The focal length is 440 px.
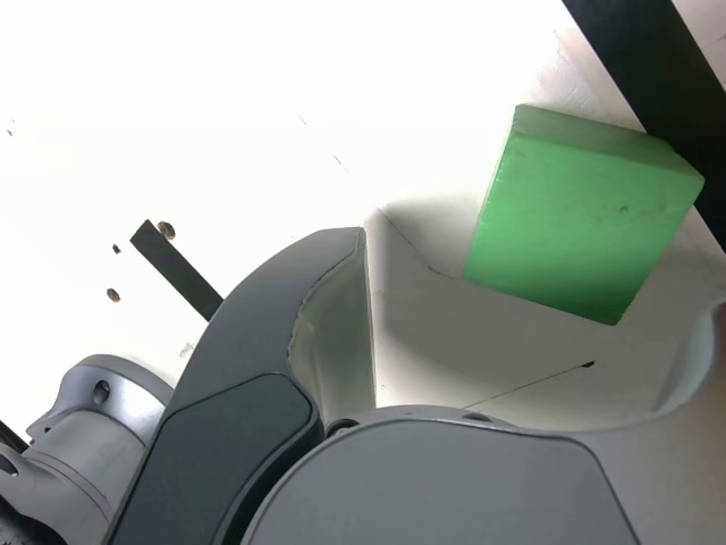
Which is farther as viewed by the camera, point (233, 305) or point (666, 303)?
point (666, 303)

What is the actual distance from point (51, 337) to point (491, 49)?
0.29 m

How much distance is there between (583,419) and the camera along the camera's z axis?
0.17 metres

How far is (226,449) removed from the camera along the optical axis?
0.06 metres

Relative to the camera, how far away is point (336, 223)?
0.553ft

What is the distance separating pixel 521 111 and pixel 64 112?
0.605ft

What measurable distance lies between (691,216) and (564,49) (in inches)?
2.40

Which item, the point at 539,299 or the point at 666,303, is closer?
the point at 539,299

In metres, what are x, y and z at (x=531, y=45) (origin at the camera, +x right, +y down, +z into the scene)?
(0.047, -0.063, 0.121)

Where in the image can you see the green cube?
(592,216)

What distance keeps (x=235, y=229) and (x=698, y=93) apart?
16.0 centimetres

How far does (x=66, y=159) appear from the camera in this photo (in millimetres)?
199

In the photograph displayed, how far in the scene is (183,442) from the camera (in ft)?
0.22

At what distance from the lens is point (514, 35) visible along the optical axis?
12.1 cm

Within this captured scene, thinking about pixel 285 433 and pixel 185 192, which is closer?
pixel 285 433

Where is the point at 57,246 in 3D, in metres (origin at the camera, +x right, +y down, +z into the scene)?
(-0.159, -0.014, 0.231)

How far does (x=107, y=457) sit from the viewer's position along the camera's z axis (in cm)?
23.8

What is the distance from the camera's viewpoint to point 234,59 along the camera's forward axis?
0.496 feet
